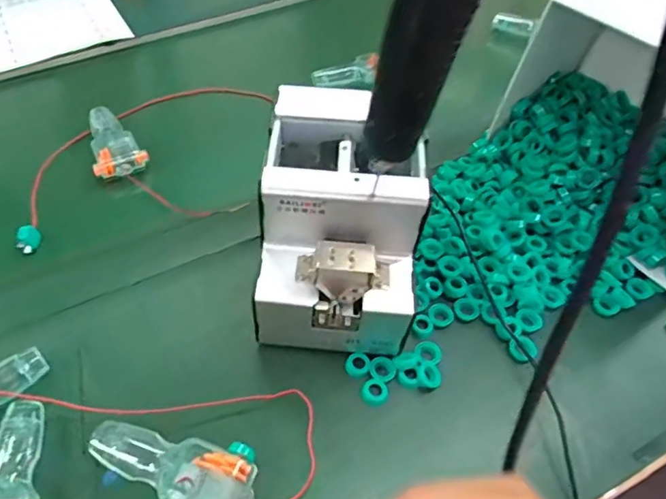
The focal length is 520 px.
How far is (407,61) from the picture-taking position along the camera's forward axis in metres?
0.24

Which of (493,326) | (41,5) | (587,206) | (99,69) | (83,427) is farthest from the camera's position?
(99,69)

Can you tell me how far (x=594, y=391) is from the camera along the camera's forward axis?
1.481 feet

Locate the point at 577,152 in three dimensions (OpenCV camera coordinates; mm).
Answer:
(249, -100, 563)

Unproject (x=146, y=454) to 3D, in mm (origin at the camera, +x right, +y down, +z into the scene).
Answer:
(-138, 152, 369)

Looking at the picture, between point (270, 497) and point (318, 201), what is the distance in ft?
0.73

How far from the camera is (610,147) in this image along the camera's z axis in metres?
0.56

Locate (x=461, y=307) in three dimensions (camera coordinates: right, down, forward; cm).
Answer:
(11.9, 5.5, 50.1)

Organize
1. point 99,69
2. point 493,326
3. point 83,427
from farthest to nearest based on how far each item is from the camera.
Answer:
point 99,69, point 493,326, point 83,427

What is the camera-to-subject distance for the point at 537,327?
1.580ft

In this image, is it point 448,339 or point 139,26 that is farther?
point 139,26

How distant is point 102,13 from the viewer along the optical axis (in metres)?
0.83

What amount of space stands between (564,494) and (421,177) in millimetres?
263

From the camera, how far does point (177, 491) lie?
0.35 m

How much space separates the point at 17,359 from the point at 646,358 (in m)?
0.54

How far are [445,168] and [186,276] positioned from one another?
1.031 feet

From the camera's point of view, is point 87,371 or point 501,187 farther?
point 501,187

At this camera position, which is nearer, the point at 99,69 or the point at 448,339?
the point at 448,339

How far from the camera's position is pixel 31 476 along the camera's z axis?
1.186ft

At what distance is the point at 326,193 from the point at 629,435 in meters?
0.31

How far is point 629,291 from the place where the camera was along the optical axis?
517 mm

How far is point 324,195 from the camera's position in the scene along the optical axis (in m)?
0.39

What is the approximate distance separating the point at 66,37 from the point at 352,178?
642mm
